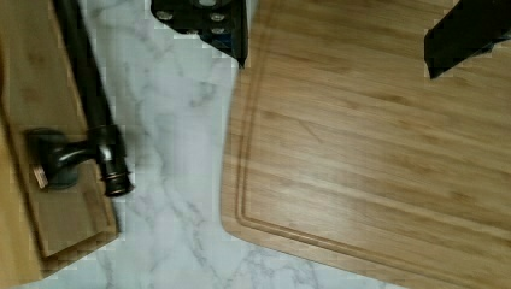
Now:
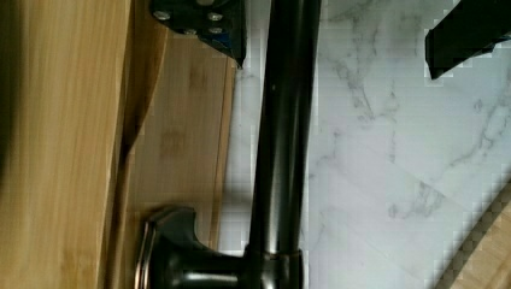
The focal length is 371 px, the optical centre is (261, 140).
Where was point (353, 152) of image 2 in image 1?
[160, 79]
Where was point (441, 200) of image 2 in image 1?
[215, 87]
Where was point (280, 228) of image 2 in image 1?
[99, 115]
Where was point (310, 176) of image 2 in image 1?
[141, 102]
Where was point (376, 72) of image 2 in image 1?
[156, 28]
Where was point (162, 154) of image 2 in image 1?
[25, 101]
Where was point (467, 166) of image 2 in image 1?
[220, 64]
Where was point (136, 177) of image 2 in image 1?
[11, 111]
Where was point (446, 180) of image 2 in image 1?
[213, 75]
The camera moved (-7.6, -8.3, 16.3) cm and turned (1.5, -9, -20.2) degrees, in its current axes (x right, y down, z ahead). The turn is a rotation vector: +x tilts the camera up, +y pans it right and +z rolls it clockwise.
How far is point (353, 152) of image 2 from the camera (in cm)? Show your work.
In image 1: (160, 79)
Lens distortion: small
Corrected for the turn = (160, 79) rotated by (-1.5, 9, 20.2) degrees = (244, 70)
Disparity in x = 244 − 353 = -109 px
Pixels from centre = 244 − 261 = -17 px
Depth = (focal length × move right − pixels from centre × move ahead) ÷ disparity = (371 × (-7.6) − (-17) × 16.3) ÷ (-109) = (-2819.6 − (-277.1)) ÷ (-109) = -2542.5 ÷ (-109) = 23.3 cm
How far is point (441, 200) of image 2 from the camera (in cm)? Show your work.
In image 1: (215, 87)
Lens distortion: small
Corrected for the turn = (215, 87) rotated by (-1.5, 9, 20.2) degrees = (292, 94)
Disparity in x = 292 − 441 = -149 px
Pixels from centre = 292 − 261 = 31 px
Depth = (focal length × move right − pixels from centre × move ahead) ÷ disparity = (371 × (-7.6) − 31 × 16.3) ÷ (-149) = (-2819.6 − 505.3) ÷ (-149) = -3324.9 ÷ (-149) = 22.3 cm
